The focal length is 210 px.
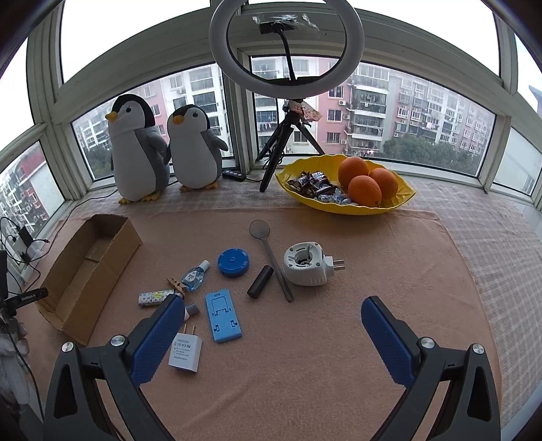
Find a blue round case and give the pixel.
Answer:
(233, 262)

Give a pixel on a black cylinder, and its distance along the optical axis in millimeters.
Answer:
(260, 286), 285 millimeters

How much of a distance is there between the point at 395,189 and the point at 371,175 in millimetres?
64

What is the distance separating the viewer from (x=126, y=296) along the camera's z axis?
0.935ft

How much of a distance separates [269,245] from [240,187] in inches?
8.29

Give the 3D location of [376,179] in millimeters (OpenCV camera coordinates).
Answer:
(227, -92, 409)

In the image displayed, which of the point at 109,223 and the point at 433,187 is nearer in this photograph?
the point at 109,223

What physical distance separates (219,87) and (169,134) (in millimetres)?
173

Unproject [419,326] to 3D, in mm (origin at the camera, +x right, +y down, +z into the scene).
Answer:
(215, 147, 219)

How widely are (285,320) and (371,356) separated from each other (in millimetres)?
127

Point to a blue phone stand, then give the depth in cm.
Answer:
[222,316], 25.8 cm

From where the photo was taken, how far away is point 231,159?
23.32 inches

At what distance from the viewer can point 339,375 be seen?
19.1 centimetres

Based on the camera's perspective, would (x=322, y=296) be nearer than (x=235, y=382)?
No

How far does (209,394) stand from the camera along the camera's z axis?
17.9 centimetres

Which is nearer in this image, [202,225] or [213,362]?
[213,362]

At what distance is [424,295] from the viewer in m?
0.25

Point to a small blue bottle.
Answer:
[194,277]

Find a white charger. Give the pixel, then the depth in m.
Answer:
[186,354], 0.202 m

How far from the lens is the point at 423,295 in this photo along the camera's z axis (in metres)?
0.25

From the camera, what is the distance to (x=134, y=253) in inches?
14.22

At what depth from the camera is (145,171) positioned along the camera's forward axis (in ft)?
1.54

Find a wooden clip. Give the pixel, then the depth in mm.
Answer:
(176,284), 282 mm
